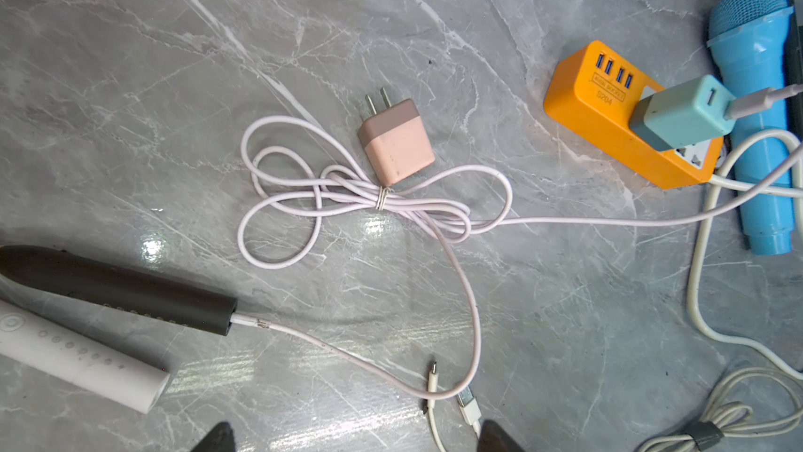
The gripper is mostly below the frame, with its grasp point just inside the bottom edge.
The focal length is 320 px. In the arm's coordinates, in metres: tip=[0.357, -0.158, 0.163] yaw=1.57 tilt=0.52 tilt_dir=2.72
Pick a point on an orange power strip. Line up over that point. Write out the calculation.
Orange power strip: pixel (598, 86)
Spot straight below the gripper: (317, 337)
Offset right in the picture ≈ 0.223 m
Offset up in the picture ≈ 0.178 m
Picture right, in the arm's axes = (cos(yaw), sin(yaw)) = (cos(1.57), sin(1.57)) = (0.001, 1.000)
Picture up, in the arm's axes = (-sin(yaw), cos(yaw)) = (-1.000, 0.001)
Move = offset right × picture right + offset up × picture up = 0.223 × (0.001, 1.000) + 0.178 × (-1.000, 0.001) = (-0.178, 0.223) m
New position = tip + move = (0.357, -0.158) + (-0.178, 0.223) = (0.179, 0.065) m
Length of the move = √((-0.178)² + 0.223²) = 0.285 m
Lined up already (within 0.02 m)? 0.285 ≥ 0.02, so no
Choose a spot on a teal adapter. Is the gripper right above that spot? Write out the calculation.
Teal adapter: pixel (676, 118)
Spot straight below the gripper: (317, 337)
Offset right in the picture ≈ 0.256 m
Offset up in the picture ≈ 0.145 m
Picture right, in the arm's axes = (cos(yaw), sin(yaw)) = (cos(1.57), sin(1.57)) = (0.001, 1.000)
Picture up, in the arm's axes = (-sin(yaw), cos(yaw)) = (-1.000, 0.001)
Move = offset right × picture right + offset up × picture up = 0.256 × (0.001, 1.000) + 0.145 × (-1.000, 0.001) = (-0.145, 0.256) m
New position = tip + move = (0.357, -0.158) + (-0.145, 0.256) = (0.212, 0.098) m
Length of the move = √((-0.145)² + 0.256²) = 0.294 m
Lined up (within 0.02 m)? 0.294 ≥ 0.02, so no
